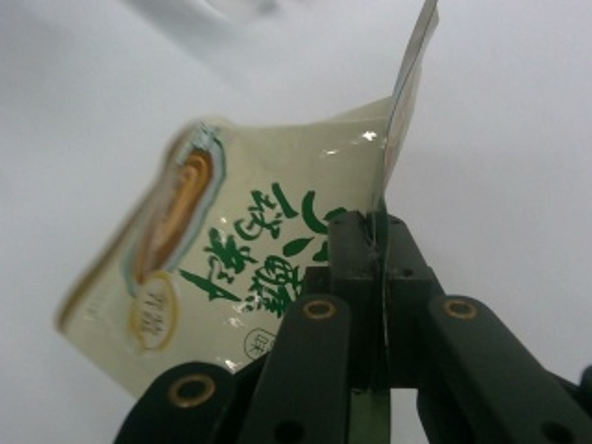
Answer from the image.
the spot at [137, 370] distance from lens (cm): 17.2
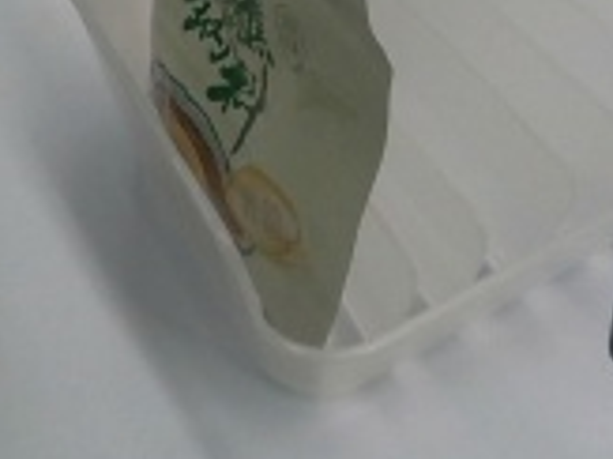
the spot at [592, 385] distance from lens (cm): 26.1
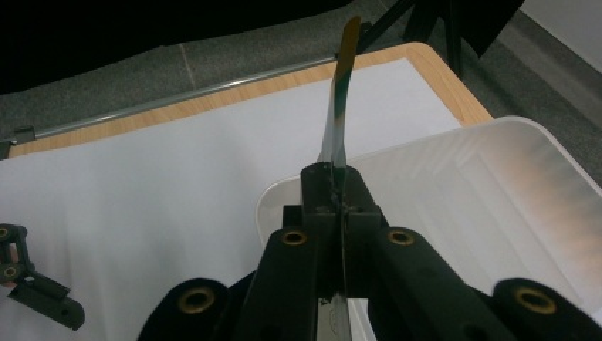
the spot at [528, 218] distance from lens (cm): 25.6
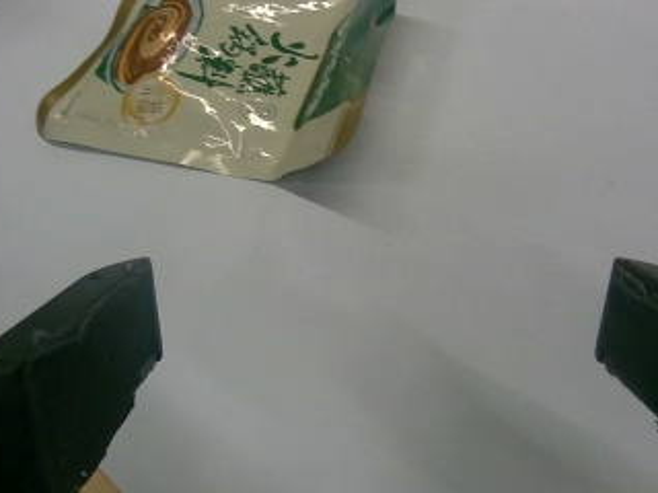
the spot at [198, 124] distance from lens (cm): 20.4
